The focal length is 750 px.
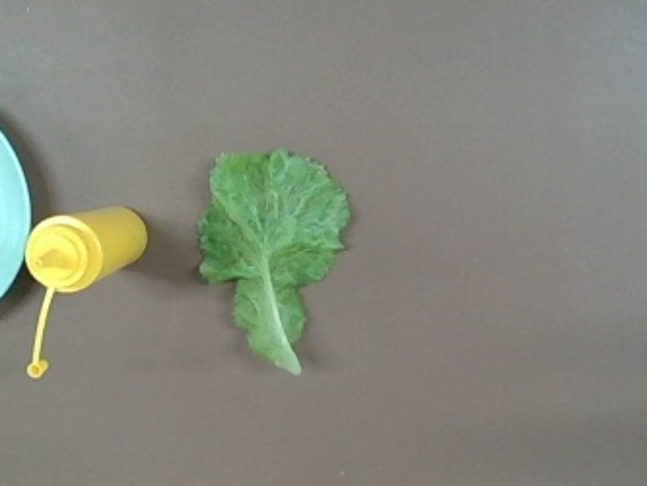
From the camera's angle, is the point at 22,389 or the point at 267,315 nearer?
the point at 267,315

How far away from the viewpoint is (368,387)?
0.616 meters

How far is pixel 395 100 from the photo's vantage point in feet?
1.938

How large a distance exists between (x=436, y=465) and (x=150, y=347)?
0.852 feet

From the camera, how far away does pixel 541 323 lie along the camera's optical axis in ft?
2.001

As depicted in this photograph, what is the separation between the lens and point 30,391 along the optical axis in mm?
617

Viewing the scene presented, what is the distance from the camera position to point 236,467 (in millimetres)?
624

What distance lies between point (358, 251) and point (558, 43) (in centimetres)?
21.7

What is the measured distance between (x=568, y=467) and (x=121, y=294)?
40.0cm

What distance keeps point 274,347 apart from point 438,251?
151 mm

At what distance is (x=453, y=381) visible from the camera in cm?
61.5

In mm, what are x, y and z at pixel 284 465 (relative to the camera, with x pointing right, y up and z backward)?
(-33, -189, -624)

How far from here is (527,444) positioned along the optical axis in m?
0.621

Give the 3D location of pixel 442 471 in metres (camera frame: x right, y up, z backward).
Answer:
(0.101, -0.194, -0.624)

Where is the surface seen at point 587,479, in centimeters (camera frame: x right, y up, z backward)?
(22.5, -20.1, -62.5)

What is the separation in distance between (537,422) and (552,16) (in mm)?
320

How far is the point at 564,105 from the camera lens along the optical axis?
23.28 inches

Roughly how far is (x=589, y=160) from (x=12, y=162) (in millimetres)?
442

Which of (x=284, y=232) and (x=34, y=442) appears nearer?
(x=284, y=232)

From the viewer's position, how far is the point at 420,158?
596 mm
